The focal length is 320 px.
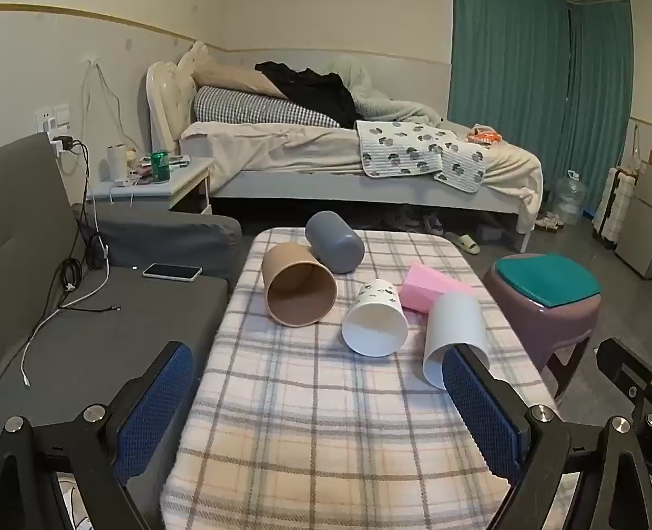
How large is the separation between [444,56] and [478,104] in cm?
59.0

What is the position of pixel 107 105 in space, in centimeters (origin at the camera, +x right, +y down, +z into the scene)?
(-88.1, -63.8, 96.9)

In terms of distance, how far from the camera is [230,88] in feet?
5.111

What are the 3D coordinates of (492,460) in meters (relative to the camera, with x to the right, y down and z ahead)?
(0.046, 0.054, 0.068)

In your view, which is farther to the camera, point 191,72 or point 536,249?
point 536,249

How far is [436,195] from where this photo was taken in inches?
60.78

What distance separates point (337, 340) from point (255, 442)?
16.3 centimetres

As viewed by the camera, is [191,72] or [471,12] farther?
[471,12]

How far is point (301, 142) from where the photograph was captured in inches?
56.68

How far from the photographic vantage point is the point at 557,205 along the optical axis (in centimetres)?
231.4

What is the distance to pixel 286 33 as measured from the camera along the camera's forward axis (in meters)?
2.310

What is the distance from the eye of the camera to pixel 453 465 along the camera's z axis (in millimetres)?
235

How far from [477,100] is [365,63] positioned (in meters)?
1.176

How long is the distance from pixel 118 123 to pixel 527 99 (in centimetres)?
356.9

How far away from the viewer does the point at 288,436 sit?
0.860ft

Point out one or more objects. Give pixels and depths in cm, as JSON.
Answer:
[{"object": "plain white cup", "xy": [455, 332], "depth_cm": 29.9}, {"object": "plaid-covered table", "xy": [307, 447], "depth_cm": 25.4}, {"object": "grey cup", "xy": [334, 241], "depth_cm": 48.4}, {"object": "brown cup", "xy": [297, 285], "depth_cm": 45.9}, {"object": "white leaf-print cup", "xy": [375, 319], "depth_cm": 34.3}, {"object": "pink cup", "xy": [431, 291], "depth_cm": 39.8}]

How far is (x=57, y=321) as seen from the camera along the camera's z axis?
589 mm

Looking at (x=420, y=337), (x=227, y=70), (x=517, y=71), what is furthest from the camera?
(x=517, y=71)
